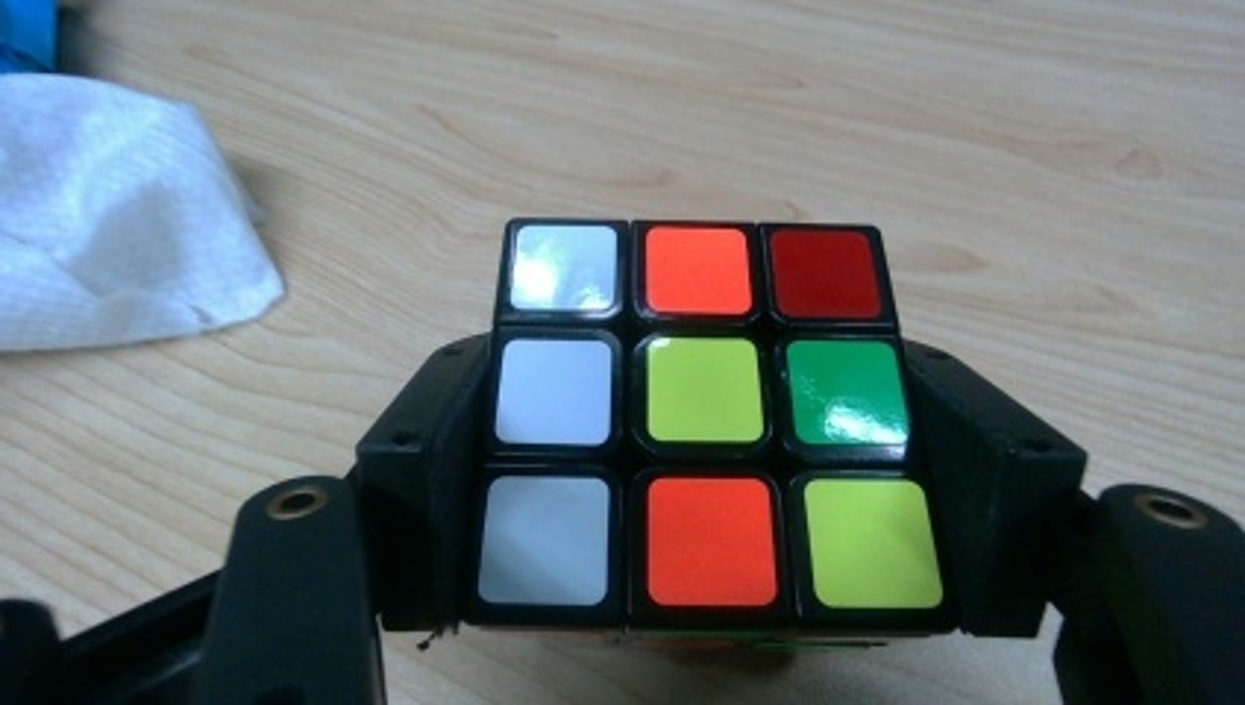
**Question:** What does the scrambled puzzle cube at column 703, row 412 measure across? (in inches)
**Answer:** I'd say 2 in.

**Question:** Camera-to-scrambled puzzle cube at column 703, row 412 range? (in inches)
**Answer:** That's 3 in.

